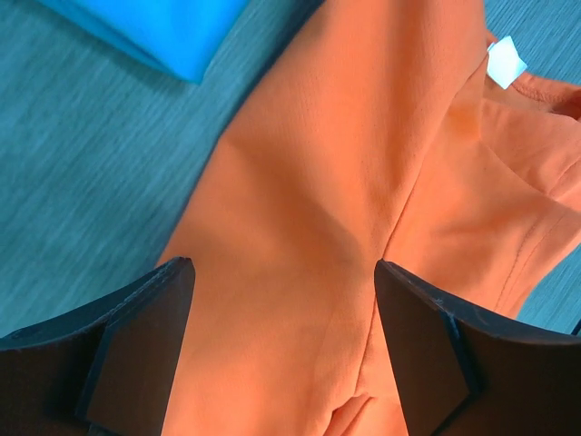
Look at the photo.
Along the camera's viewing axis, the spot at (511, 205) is 19.9 cm out.
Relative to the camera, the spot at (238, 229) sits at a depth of 15.8 cm.
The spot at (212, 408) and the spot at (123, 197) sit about 10.9 cm from each other.
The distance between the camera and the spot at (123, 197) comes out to 14.7 cm.
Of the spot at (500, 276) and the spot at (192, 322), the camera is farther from the spot at (500, 276).
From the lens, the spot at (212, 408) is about 17.2 cm away.
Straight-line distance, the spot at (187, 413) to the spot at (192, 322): 4.7 cm.
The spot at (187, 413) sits 16.8 cm from the camera.
